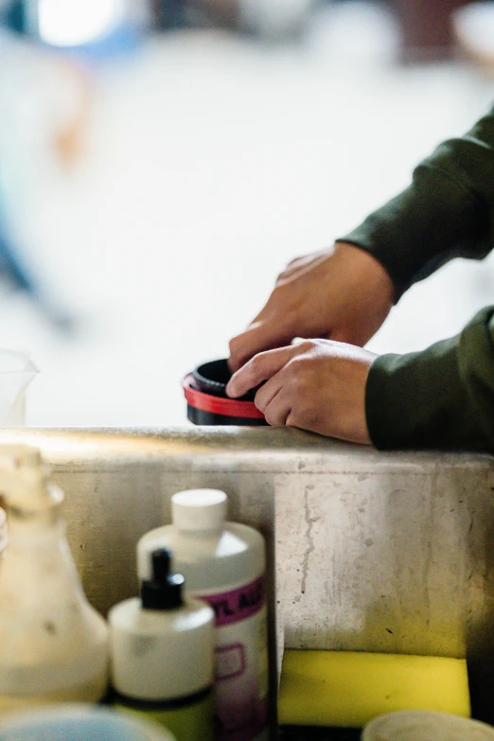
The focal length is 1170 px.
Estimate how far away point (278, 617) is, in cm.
74.7
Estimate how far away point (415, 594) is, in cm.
74.1
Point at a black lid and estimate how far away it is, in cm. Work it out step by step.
Pixel: (162, 584)
Edge pixels: (162, 608), (163, 548)
Span in pixels = √((163 − 162)² + (608 − 548)²) = 60 px
Real span ≈ 3.1 cm
Distance = focal length × real span ÷ span in pixels = 1170 × 3.1 ÷ 60 = 60.5 cm
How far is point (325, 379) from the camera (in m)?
0.79
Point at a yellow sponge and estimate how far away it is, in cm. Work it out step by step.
Pixel: (367, 686)
Edge pixels: (280, 690), (467, 682)
Span in pixels = √((467 − 280)² + (690 − 682)²) = 187 px
Real span ≈ 11.4 cm
Distance = focal length × real span ÷ span in pixels = 1170 × 11.4 ÷ 187 = 71.3 cm
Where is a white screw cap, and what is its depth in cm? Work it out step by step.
Pixel: (199, 509)
Edge pixels: (171, 511), (226, 506)
Span in pixels = √((226 − 171)² + (511 − 506)²) = 55 px
Real span ≈ 3.1 cm
Distance = focal length × real span ÷ span in pixels = 1170 × 3.1 ÷ 55 = 65.9 cm
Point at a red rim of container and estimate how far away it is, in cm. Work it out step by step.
Pixel: (219, 402)
Edge pixels: (184, 391), (263, 417)
Span in pixels = √((263 − 184)² + (417 − 391)²) = 83 px
Real span ≈ 6.0 cm
Distance = focal length × real span ÷ span in pixels = 1170 × 6.0 ÷ 83 = 84.6 cm
